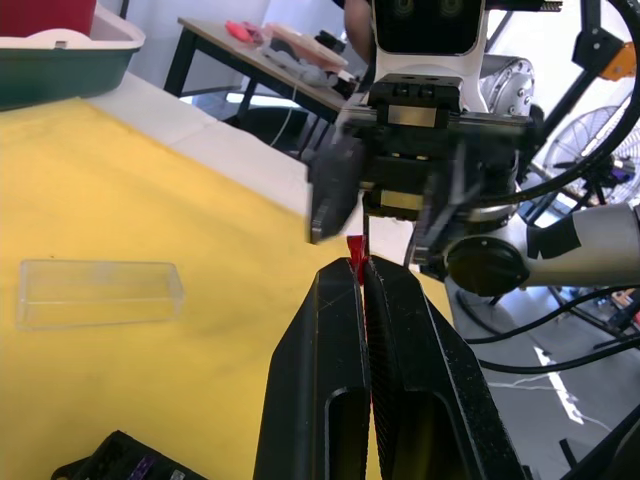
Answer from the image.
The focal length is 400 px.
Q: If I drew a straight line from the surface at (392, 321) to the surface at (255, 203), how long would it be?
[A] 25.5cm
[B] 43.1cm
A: [B] 43.1cm
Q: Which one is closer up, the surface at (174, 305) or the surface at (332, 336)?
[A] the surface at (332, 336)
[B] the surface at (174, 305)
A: [A] the surface at (332, 336)
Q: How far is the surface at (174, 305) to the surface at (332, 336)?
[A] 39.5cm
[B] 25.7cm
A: [B] 25.7cm
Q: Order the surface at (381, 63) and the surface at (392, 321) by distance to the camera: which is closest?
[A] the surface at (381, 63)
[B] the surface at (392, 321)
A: [B] the surface at (392, 321)
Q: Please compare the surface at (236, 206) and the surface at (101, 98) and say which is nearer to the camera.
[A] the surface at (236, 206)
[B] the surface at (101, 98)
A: [A] the surface at (236, 206)
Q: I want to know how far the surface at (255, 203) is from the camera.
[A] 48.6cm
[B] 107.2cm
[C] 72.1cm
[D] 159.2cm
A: [A] 48.6cm
